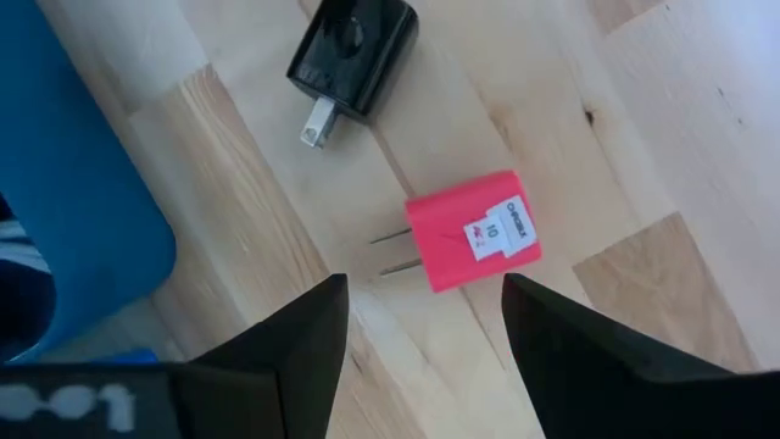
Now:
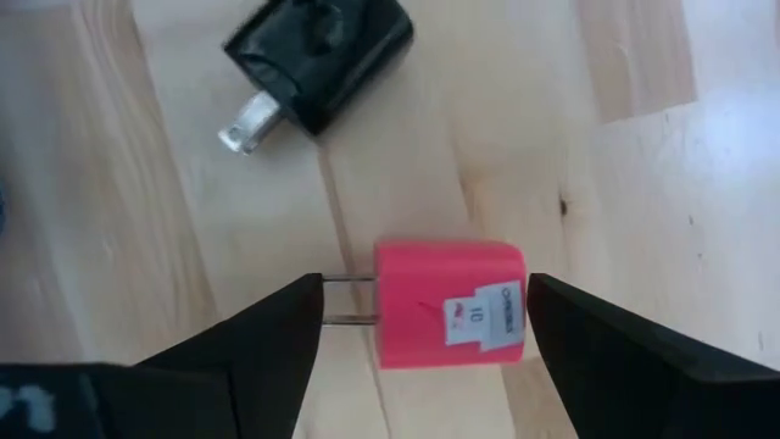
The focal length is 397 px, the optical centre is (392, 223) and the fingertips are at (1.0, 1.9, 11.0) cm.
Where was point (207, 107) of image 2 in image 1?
[285, 124]
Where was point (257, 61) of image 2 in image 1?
[310, 75]
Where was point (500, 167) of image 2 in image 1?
[523, 100]
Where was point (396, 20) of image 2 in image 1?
[403, 8]
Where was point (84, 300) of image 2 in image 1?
[238, 287]
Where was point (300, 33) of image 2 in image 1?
[334, 45]
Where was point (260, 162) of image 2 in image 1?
[333, 153]
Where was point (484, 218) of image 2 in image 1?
[522, 146]
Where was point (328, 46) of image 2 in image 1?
[356, 46]
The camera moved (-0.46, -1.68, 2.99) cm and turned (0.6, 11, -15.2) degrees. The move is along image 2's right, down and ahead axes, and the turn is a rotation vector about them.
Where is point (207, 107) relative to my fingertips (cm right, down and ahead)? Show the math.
Same point in image 1: (285, 124)
Lens distortion: small
With the camera's turn undone = (285, 124) rotated by (-0.6, -11, 15.2) degrees = (231, 85)
Shift in x = 231 - 207 = 24 px
Pixels from centre = 231 - 392 = -161 px
Depth = (focal length * move right - pixels from centre * move ahead) / shift = (397 * (-0.46) - (-161) * 2.99) / 24 = (-182.62 - (-481.39)) / 24 = 298.77 / 24 = 12.4 cm
Right of the camera = (x - centre x) * depth / focal length = (207 - 392) * 12.4 / 397 = -5.8 cm
Down from the camera = (y - centre y) * depth / focal length = (107 - 223) * 12.4 / 397 = -3.6 cm
Offset = (right, down, depth) - fingertips = (-5.8, -3.6, 12.4) - (1.0, 1.9, 11.0) = (-6.8, -5.5, 1.4) cm
Is that point where the fingertips would close? no
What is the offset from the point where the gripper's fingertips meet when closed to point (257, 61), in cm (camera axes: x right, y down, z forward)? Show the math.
Same point in image 1: (310, 75)
Lens distortion: small
With the camera's turn undone = (310, 75) rotated by (-0.6, -11, 15.2) degrees = (272, 45)
Shift in y = 45 - 61 = -16 px
Pixels from centre = 45 - 223 = -178 px
Depth = (focal length * move down - pixels from centre * move ahead) / shift = (397 * (-1.68) - (-178) * 2.99) / (-16) = (-666.96 - (-532.22)) / (-16) = -134.74 / (-16) = 8.4 cm
Right of the camera = (x - centre x) * depth / focal length = (257 - 392) * 8.4 / 397 = -2.9 cm
Down from the camera = (y - centre y) * depth / focal length = (61 - 223) * 8.4 / 397 = -3.4 cm
Offset = (right, down, depth) - fingertips = (-2.9, -3.4, 8.4) - (1.0, 1.9, 11.0) = (-3.9, -5.3, -2.6) cm
Is that point where the fingertips would close? no
